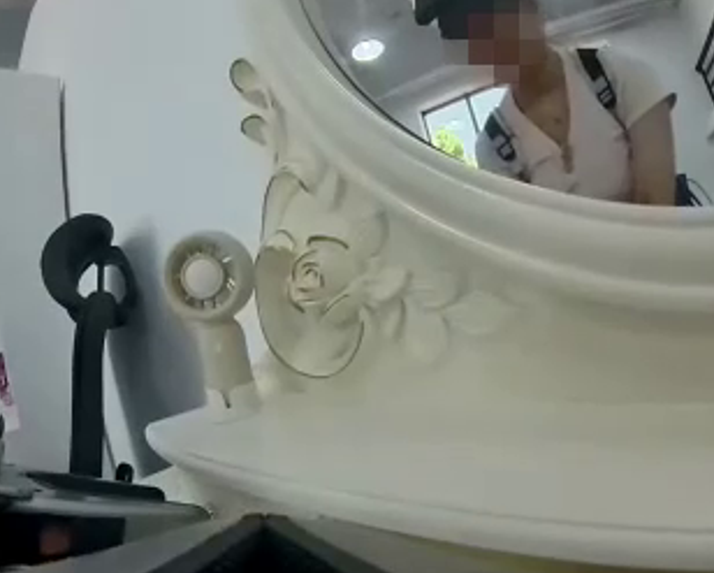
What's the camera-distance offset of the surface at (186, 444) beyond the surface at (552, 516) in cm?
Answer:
9.5 cm
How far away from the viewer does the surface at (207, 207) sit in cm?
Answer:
42.2 cm
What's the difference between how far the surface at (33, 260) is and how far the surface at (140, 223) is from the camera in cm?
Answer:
20.2 cm
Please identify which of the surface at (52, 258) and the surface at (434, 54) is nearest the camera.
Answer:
The surface at (434, 54)
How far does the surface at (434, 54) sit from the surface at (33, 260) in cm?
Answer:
110.3 cm
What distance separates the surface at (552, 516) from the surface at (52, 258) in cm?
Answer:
57.8 cm
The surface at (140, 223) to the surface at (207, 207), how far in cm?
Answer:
23.3 cm
